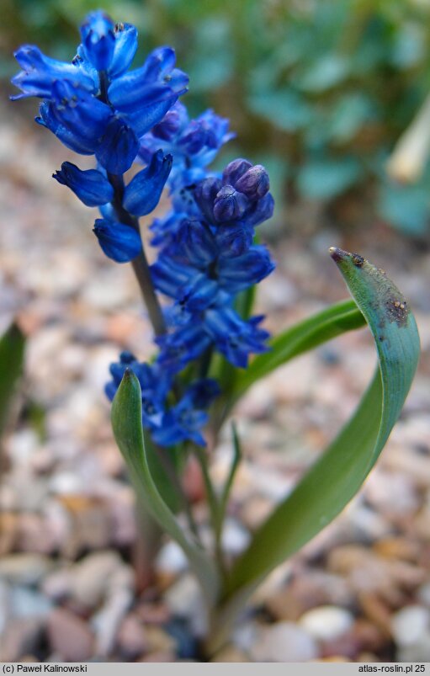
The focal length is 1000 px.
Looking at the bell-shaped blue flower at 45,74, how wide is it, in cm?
0.8 cm.
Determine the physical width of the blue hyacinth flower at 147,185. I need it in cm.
0.7 cm.
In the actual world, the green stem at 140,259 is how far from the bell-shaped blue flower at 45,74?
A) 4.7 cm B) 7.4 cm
A
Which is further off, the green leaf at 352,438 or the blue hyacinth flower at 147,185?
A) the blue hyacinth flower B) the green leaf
B
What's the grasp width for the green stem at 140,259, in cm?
0.3 cm.
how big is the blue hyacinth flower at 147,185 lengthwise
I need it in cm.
1.5 cm.
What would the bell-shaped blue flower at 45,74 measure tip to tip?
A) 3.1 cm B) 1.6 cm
B
